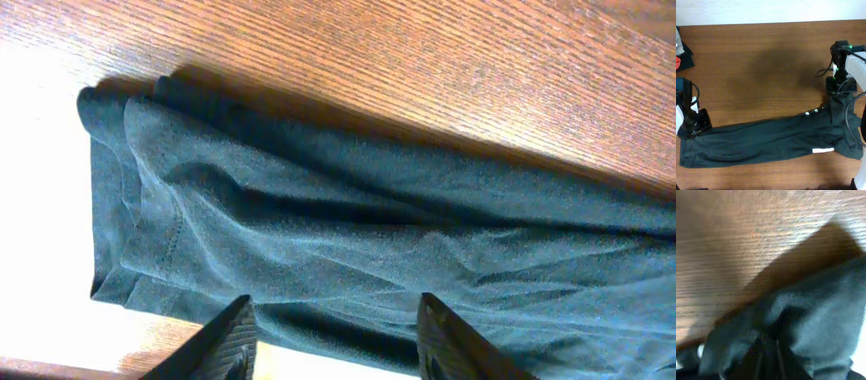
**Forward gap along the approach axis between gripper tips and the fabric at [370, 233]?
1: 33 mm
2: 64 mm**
2: 64 mm

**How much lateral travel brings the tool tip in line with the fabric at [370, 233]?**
Right by 15 mm

